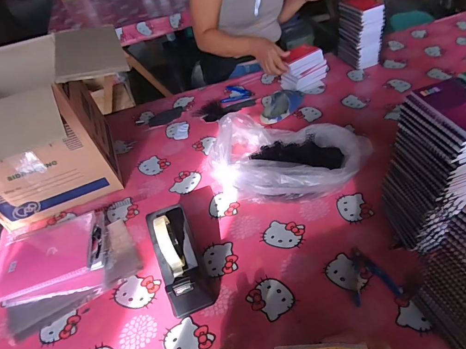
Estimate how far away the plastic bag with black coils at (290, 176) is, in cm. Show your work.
Opposite edges: (208, 152), (358, 171)
Actual size across the view ~ 37.1 cm
Size in the image = sqrt((358 - 208)**2 + (171 - 152)**2) = 151 px
Focal length ~ 320 px
Depth = focal length * actual size / size in the image = 320 * 37.1 / 151 = 78.6 cm
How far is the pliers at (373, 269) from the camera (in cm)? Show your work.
Opposite edges: (356, 248), (356, 306)
Actual size across the view ~ 10.9 cm
Size in the image = 306 - 248 = 58 px
Depth = focal length * actual size / size in the image = 320 * 10.9 / 58 = 60.1 cm
